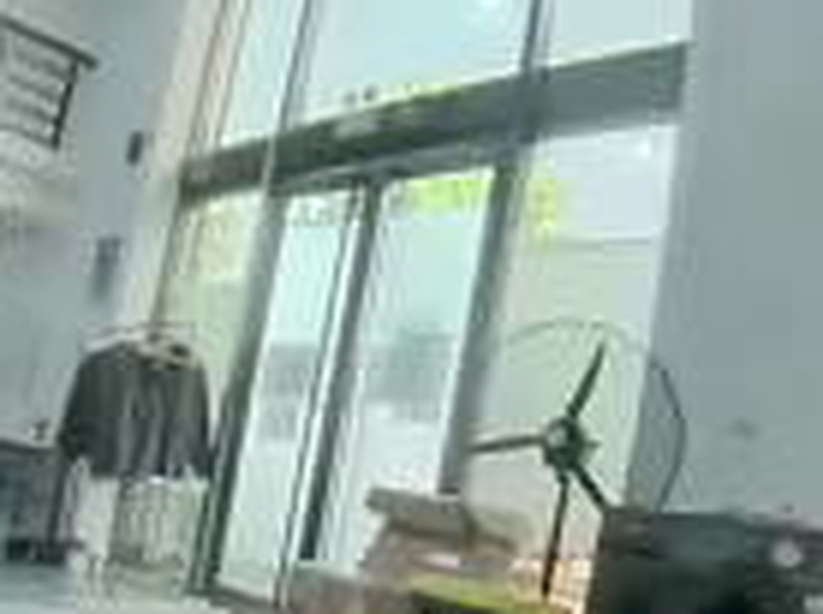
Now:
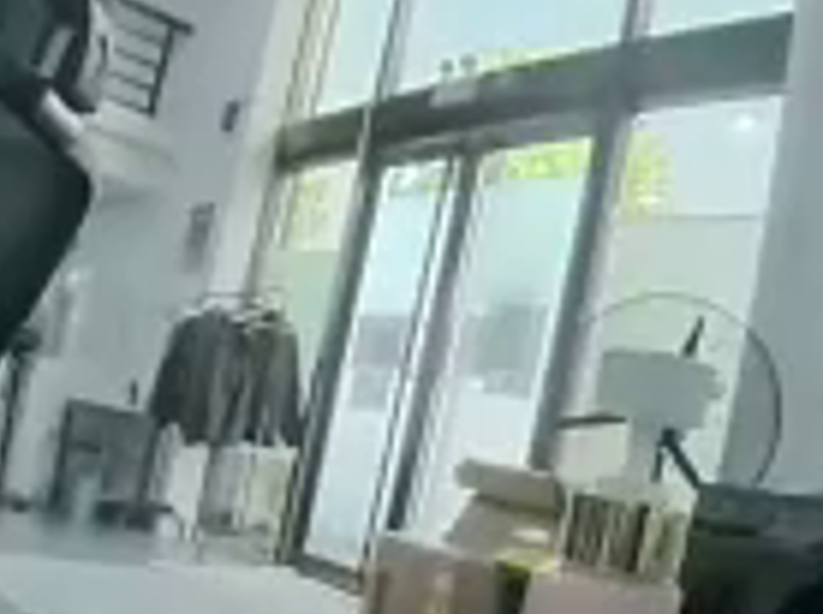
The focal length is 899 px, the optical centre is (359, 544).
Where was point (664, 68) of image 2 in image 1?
[563, 97]
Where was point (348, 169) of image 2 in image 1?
[253, 201]
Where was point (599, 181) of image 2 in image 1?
[500, 210]
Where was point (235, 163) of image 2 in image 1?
[140, 196]
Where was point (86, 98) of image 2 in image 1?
out of view
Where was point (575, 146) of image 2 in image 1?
[476, 175]
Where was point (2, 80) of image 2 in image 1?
out of view
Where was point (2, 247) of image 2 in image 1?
out of view
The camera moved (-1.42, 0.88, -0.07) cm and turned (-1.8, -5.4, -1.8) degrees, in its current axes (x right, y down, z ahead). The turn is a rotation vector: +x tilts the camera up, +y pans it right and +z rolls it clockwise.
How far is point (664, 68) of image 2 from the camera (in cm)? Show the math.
Match in image 1: (563, 97)
Lens distortion: too large to triangulate
Depth ≈ 358.5 cm
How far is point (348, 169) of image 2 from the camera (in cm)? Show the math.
Match in image 1: (253, 201)
Lens distortion: too large to triangulate
Depth ≈ 534.5 cm
